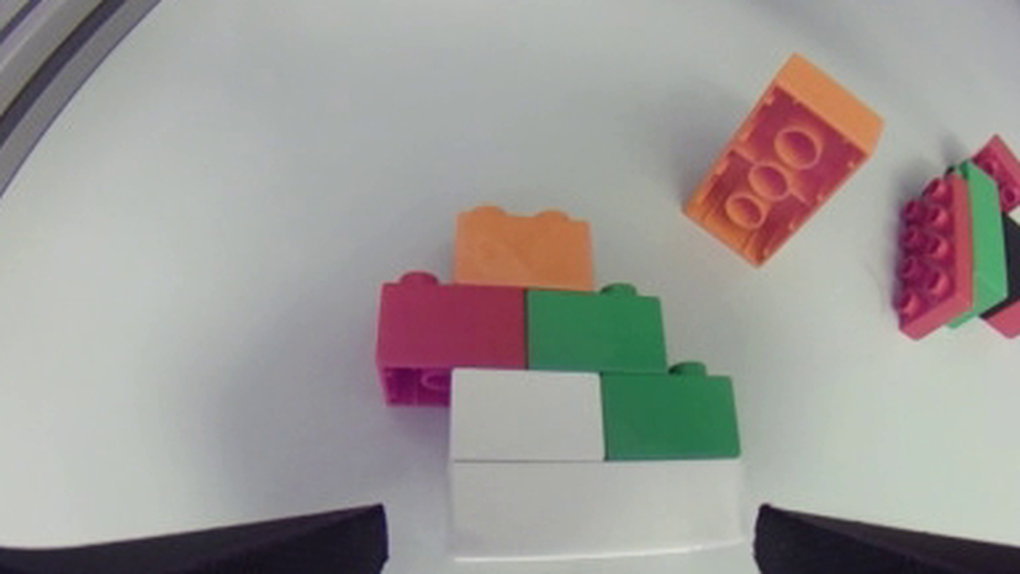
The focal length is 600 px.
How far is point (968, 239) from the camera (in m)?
0.182
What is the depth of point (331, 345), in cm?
14.7
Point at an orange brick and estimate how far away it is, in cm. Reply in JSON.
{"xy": [516, 249], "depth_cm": 13.7}
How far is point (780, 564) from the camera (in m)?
0.100
